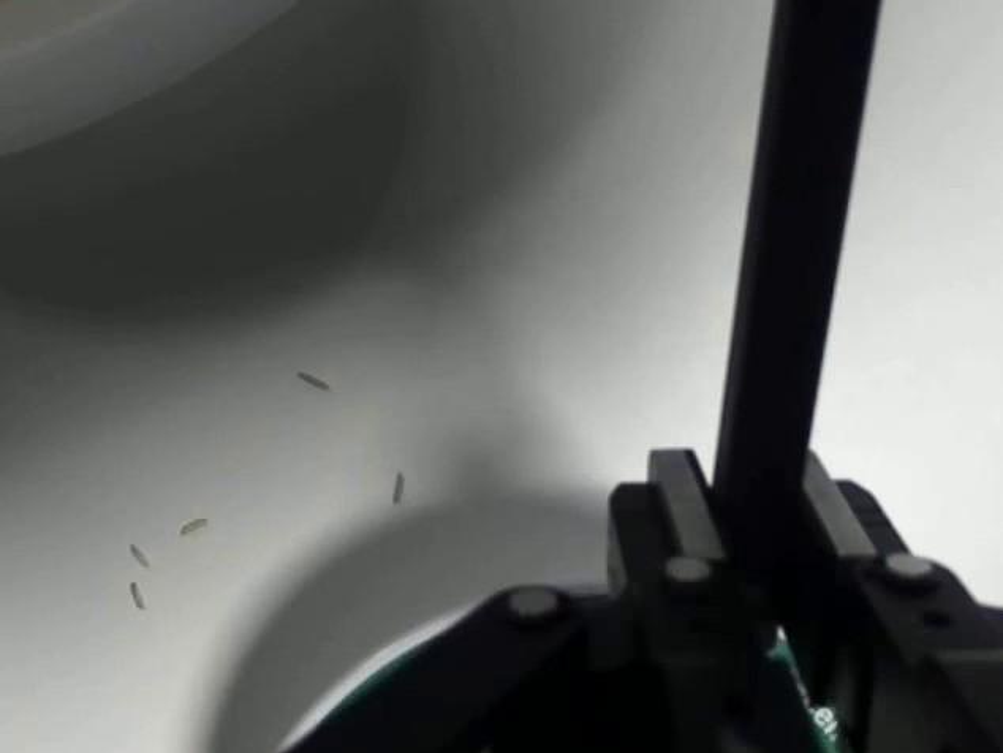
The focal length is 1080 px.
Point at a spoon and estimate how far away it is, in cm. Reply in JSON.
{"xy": [807, 170], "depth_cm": 13.3}
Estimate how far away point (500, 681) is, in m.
0.11
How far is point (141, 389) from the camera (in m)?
0.26
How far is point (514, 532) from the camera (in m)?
0.28
